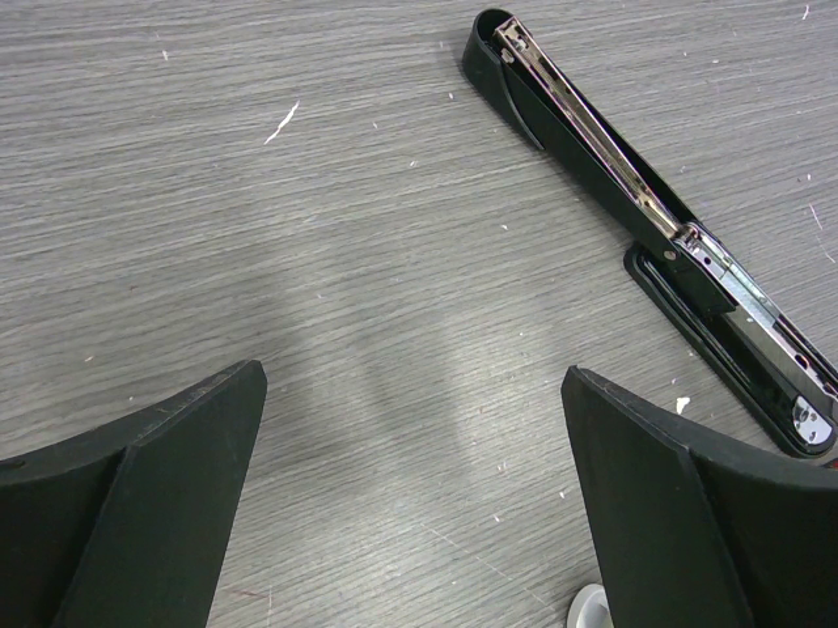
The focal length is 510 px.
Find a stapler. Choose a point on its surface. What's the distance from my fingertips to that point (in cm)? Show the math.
Where the fingertips would meet: at (411, 374), depth ≈ 14.9 cm
Stapler: at (678, 262), depth ≈ 24.5 cm
Forward = object depth - fingertip depth = 24.5 - 14.9 = 9.6 cm
Right of the fingertips ≈ 12.7 cm
Down from the fingertips ≈ -4.3 cm
Distance = √(forward² + right² + down²) = √(9.6² + 12.7² + (-4.3)²) = 16.5 cm
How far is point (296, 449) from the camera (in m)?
0.213
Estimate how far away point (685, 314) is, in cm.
26.3
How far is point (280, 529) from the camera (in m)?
0.208
